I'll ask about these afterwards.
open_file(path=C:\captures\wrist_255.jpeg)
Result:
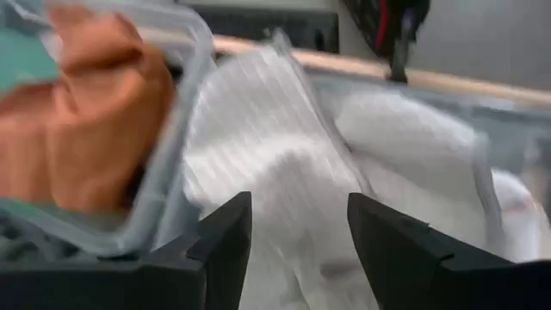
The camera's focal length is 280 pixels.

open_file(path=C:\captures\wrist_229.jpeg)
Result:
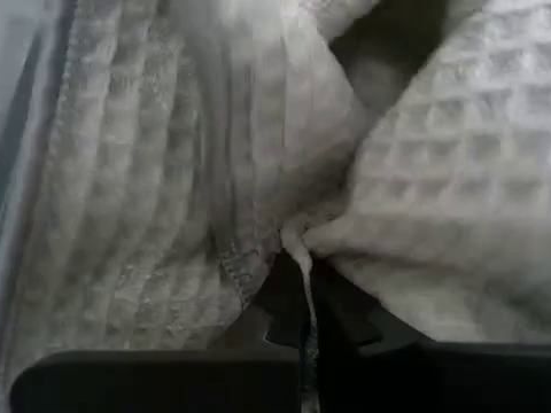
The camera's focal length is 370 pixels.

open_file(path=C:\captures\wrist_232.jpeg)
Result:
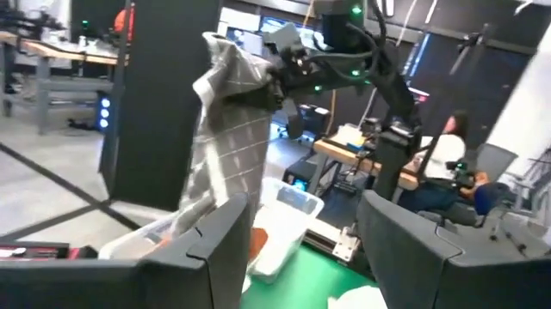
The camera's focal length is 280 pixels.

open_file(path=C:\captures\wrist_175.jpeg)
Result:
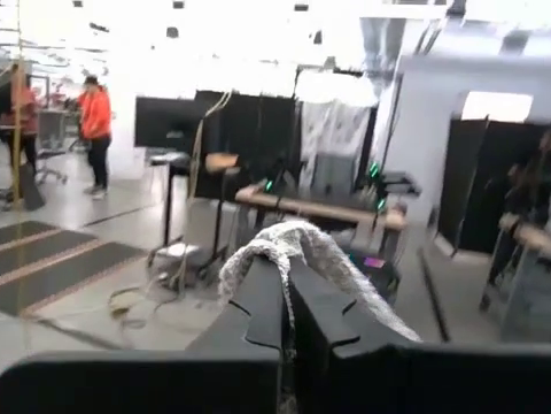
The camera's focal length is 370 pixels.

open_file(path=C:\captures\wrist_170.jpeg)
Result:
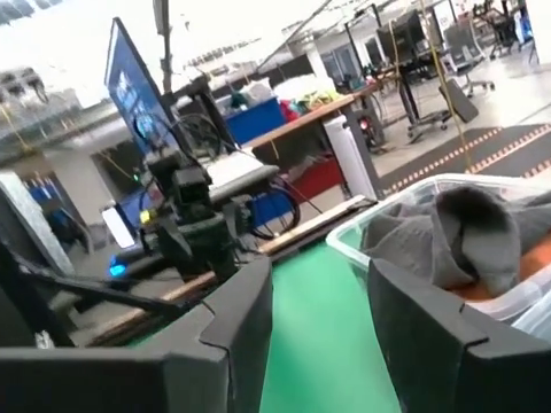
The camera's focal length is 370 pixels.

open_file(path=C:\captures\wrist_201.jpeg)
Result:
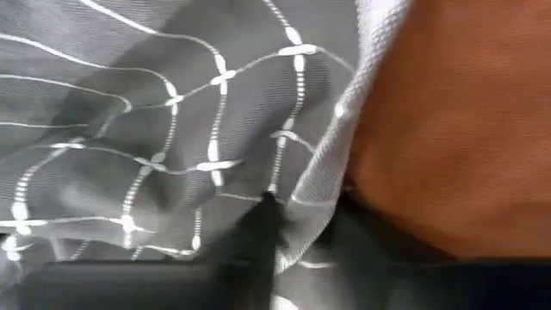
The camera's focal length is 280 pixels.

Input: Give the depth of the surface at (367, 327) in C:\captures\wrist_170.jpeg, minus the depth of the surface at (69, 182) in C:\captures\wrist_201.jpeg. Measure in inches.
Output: 14.8 in
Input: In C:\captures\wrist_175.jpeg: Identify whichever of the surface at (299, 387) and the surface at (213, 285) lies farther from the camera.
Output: The surface at (213, 285)
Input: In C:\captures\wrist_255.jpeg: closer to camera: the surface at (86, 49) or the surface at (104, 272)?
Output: The surface at (104, 272)
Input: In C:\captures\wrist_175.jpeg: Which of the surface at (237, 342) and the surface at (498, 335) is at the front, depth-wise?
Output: The surface at (237, 342)
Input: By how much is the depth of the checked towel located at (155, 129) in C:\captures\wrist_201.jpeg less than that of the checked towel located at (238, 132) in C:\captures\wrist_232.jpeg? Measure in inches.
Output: 10.8 in
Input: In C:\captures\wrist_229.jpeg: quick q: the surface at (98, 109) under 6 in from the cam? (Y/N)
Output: Y
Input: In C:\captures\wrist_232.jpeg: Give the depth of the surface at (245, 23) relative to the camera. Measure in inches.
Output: Approximately 186.1 in
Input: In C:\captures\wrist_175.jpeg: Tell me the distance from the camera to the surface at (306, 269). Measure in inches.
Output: Approximately 3.8 in
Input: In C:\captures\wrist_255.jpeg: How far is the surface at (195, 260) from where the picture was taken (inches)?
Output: Approximately 2.3 in
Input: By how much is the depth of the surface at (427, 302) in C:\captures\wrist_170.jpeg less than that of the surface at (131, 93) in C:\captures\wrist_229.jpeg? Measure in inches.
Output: 0.9 in
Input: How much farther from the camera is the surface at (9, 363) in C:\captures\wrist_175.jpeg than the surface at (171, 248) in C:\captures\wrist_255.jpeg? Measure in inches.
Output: 68.5 in
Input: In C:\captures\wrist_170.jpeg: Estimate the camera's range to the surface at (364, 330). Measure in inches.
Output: Approximately 19.4 in
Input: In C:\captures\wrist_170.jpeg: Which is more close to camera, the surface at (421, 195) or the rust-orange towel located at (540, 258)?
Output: The rust-orange towel located at (540, 258)
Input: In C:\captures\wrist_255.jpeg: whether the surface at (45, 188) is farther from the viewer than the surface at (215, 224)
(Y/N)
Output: Y
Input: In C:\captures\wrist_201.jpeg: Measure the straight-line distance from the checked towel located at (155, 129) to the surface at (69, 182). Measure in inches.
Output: Approximately 1.7 in
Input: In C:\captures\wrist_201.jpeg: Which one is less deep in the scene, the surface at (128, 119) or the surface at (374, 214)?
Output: The surface at (374, 214)
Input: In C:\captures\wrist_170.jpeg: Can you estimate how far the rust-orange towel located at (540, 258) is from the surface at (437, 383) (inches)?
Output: Approximately 10.1 in
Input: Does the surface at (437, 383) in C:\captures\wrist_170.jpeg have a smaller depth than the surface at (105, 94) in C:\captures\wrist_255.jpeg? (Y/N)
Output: Y
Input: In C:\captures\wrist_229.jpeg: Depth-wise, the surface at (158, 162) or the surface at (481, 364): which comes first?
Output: The surface at (481, 364)
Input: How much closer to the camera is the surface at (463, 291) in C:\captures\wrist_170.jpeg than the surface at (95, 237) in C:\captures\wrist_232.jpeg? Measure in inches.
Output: 53.5 in
